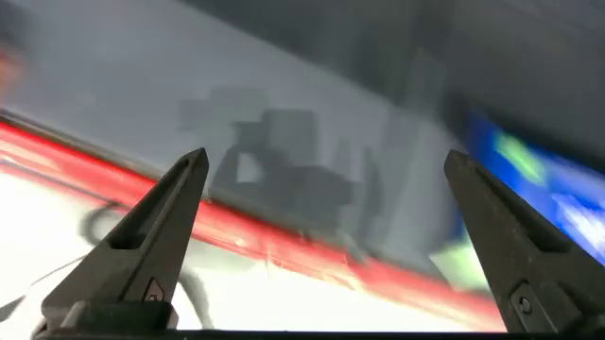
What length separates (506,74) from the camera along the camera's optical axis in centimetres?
31.7

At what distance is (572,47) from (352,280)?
13.77 inches

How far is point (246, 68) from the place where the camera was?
0.847ft

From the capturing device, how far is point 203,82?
0.248 metres

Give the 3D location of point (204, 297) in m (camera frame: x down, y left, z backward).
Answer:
(0.096, 0.075, -0.240)

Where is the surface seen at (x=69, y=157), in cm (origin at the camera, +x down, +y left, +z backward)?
(-1.0, 16.4, -21.9)

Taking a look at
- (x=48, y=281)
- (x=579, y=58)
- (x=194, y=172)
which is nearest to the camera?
(x=194, y=172)

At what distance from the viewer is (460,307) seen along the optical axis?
267 millimetres

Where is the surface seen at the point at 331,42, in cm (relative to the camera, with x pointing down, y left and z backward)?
(-11.6, -2.5, -28.1)

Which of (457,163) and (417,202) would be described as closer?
(457,163)

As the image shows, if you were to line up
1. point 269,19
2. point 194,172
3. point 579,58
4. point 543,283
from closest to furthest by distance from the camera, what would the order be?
point 543,283 → point 194,172 → point 269,19 → point 579,58

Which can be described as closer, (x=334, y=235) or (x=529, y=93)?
(x=334, y=235)

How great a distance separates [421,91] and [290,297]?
217 millimetres

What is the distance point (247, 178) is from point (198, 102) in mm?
71

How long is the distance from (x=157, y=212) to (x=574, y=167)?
303 mm

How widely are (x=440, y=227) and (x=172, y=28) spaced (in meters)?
0.275

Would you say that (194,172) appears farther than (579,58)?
No

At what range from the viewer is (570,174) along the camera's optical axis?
246 millimetres

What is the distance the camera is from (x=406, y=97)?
0.286 metres

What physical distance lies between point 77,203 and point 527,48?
441 mm

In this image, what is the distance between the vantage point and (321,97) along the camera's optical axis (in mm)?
267

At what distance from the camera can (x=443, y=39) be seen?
310mm

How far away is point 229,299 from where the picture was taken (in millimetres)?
243
